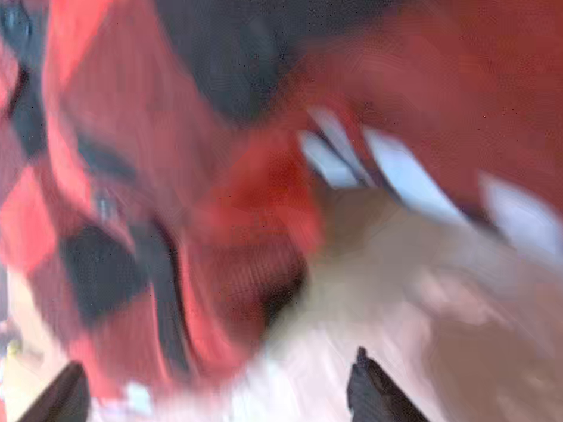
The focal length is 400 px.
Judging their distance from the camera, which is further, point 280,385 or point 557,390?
point 280,385

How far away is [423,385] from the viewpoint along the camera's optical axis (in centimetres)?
11.4

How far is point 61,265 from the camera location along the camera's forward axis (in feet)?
0.56

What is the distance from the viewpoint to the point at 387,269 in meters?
0.12

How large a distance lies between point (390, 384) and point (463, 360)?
0.02m

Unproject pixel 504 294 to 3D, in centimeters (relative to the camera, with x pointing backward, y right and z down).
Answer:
(-9.7, 4.7, 1.6)

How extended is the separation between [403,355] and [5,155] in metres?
0.19

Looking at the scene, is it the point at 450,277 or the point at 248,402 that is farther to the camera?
the point at 248,402

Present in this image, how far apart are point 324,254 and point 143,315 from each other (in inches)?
2.64

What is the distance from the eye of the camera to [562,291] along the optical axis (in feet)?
0.29

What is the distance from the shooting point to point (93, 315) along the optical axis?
0.523 ft

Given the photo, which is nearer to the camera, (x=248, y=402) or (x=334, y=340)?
(x=334, y=340)

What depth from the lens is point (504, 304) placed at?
97mm

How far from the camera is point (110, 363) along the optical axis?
15.8 cm

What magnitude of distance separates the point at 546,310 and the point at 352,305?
4.6 cm

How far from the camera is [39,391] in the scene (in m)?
0.43

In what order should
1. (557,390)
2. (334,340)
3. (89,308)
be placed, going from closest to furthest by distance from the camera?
(557,390) < (334,340) < (89,308)

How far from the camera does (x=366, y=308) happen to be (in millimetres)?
122

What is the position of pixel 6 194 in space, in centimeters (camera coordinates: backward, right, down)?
(-18.7, -14.1, -0.7)

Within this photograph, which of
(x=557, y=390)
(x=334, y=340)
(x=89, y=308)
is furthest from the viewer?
(x=89, y=308)

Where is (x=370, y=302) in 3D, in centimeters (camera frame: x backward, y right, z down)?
(-12.1, 2.4, 2.3)

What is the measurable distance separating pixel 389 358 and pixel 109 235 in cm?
10.3

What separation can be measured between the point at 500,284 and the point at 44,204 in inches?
6.75
